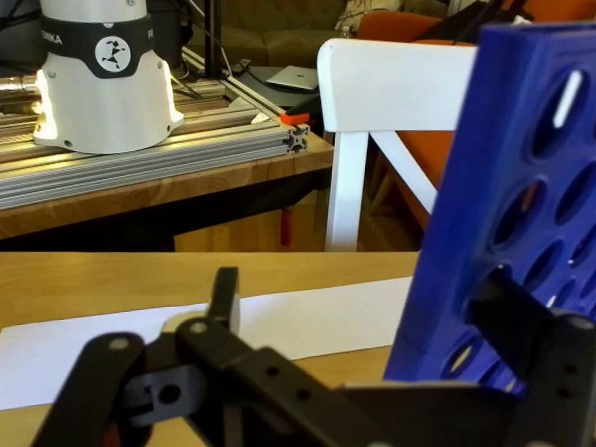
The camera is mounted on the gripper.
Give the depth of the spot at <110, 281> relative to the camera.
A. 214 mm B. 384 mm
B. 384 mm
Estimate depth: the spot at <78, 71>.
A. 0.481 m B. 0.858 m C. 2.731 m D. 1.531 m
A. 0.481 m
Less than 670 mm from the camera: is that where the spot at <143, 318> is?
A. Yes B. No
A. Yes
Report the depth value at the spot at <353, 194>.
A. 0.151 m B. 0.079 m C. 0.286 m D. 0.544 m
D. 0.544 m
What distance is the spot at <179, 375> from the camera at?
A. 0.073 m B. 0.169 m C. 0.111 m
C. 0.111 m
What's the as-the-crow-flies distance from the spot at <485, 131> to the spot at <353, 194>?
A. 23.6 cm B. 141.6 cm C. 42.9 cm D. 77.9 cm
C. 42.9 cm
